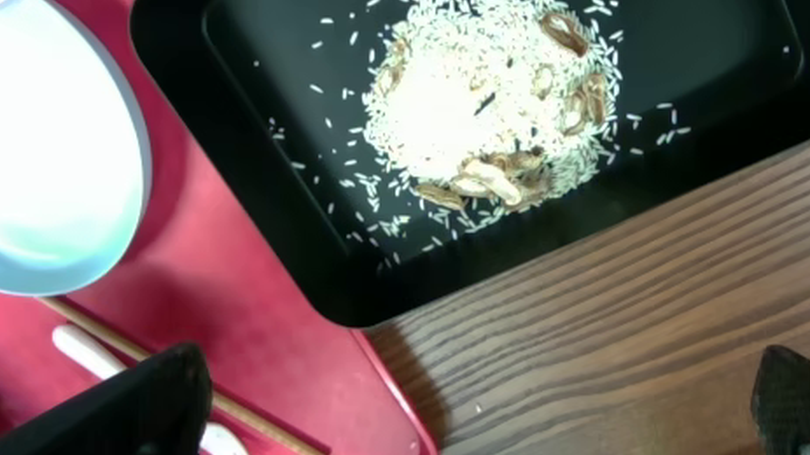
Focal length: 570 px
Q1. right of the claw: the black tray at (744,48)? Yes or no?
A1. yes

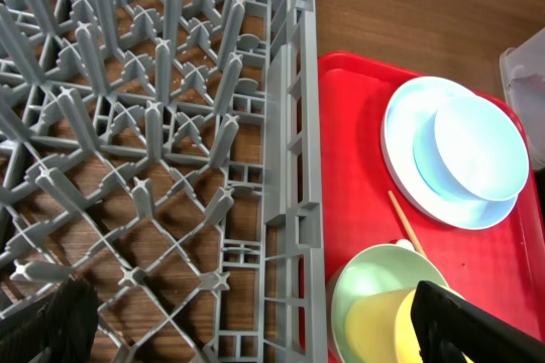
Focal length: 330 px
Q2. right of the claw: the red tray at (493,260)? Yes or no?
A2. yes

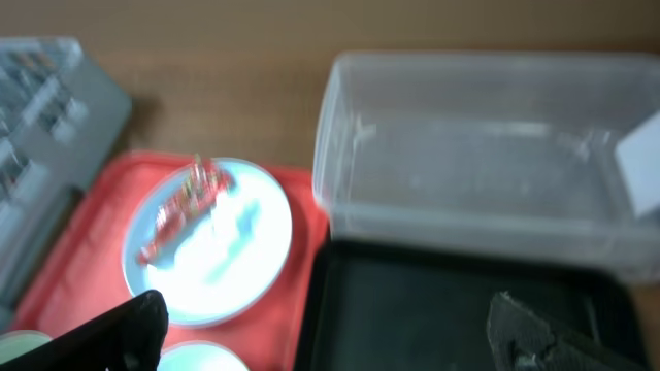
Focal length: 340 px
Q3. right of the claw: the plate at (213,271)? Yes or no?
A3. no

